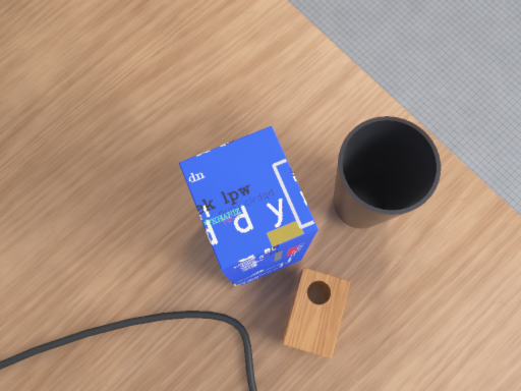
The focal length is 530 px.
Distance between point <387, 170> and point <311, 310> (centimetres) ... 13.2 cm
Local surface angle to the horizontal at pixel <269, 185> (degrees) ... 0 degrees
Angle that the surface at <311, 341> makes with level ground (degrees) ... 0 degrees
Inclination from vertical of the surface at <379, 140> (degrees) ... 5 degrees
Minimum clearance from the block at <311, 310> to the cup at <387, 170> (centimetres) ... 4.7 cm
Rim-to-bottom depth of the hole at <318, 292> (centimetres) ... 3.0 cm
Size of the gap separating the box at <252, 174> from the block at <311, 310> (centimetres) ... 0.8 cm
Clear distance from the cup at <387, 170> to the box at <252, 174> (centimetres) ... 3.5 cm
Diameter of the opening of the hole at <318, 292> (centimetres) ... 1.9 cm
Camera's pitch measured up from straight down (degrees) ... 14 degrees
